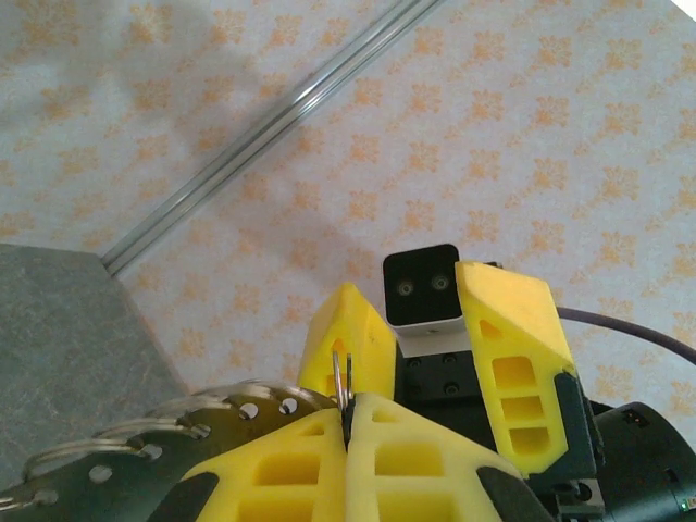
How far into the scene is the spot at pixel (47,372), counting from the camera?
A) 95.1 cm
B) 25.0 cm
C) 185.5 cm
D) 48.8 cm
D)

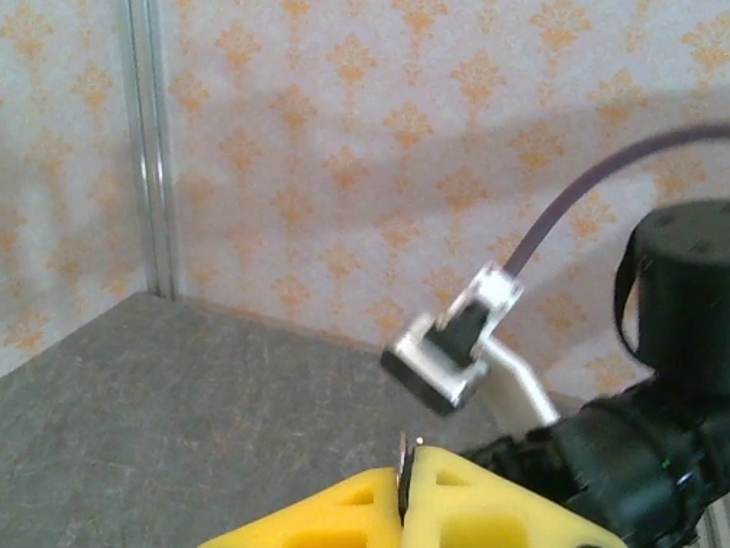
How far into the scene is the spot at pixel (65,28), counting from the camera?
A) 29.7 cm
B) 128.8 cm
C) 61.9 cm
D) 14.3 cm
C)

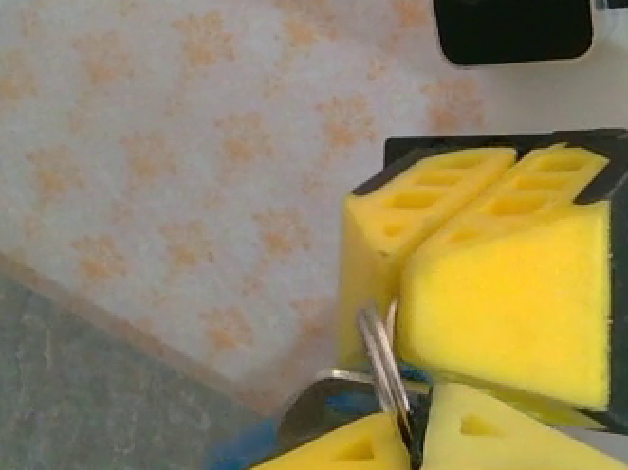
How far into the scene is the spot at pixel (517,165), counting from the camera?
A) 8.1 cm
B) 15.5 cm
B)

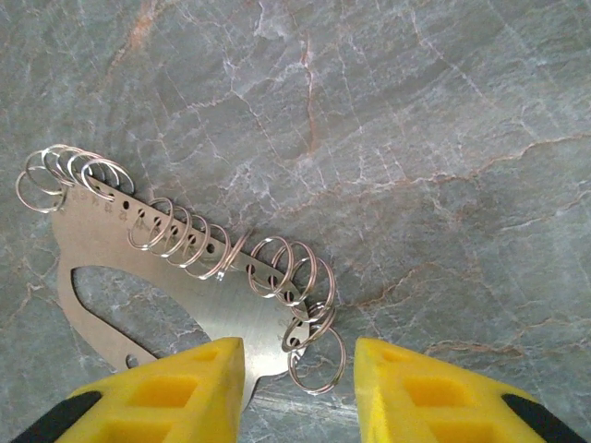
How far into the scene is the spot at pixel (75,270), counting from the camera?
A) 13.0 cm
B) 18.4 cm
B)

